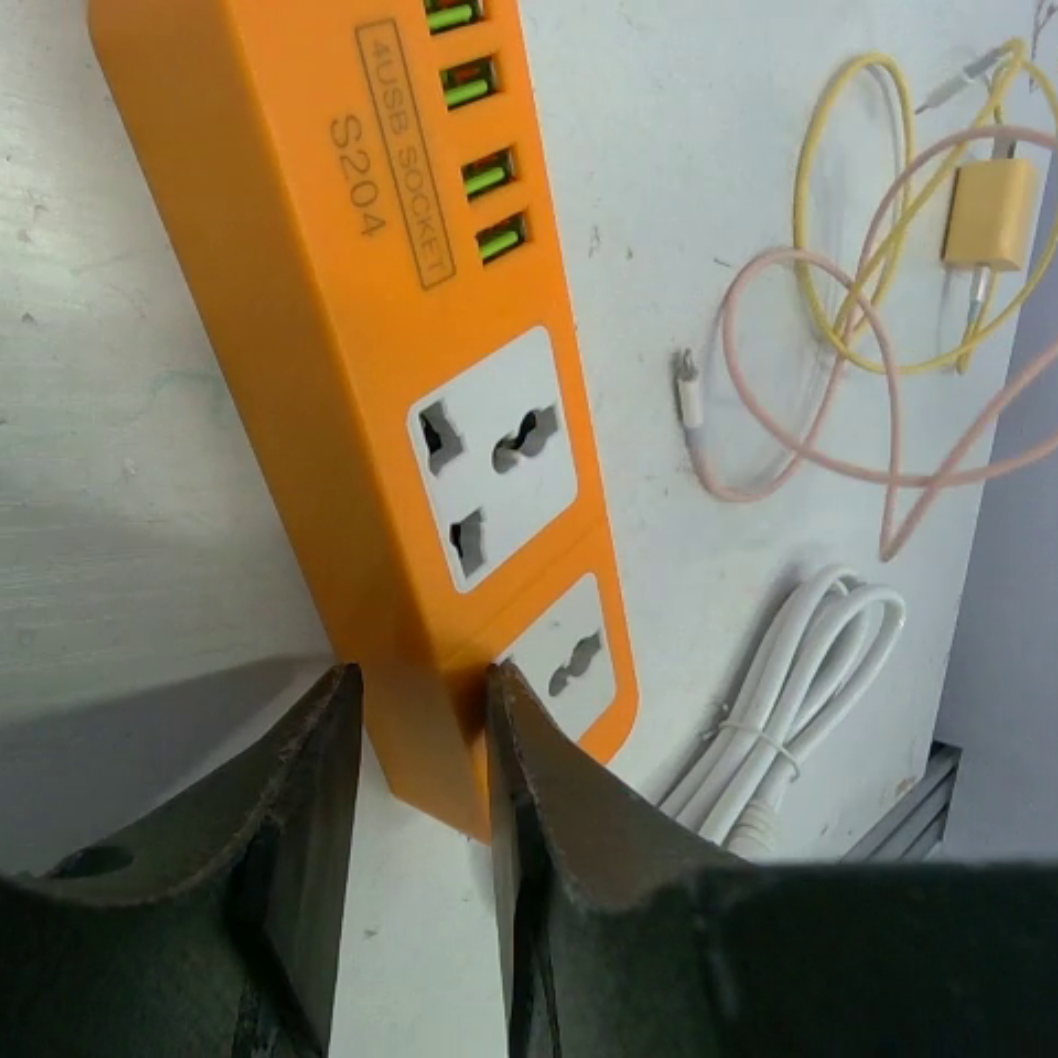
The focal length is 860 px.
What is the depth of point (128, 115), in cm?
11.2
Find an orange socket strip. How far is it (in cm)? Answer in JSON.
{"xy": [340, 155], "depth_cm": 10.5}
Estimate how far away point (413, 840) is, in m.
0.189
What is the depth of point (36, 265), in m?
0.111
